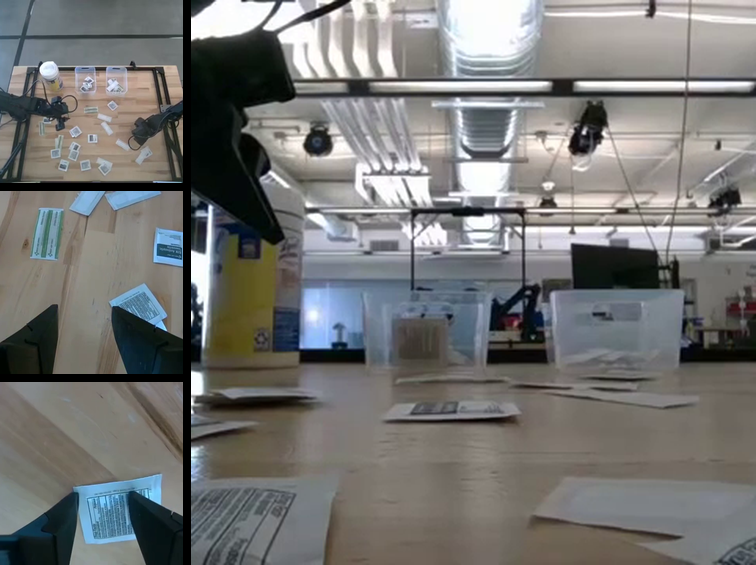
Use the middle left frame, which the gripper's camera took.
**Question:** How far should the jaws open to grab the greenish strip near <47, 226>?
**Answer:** About 4.1cm.

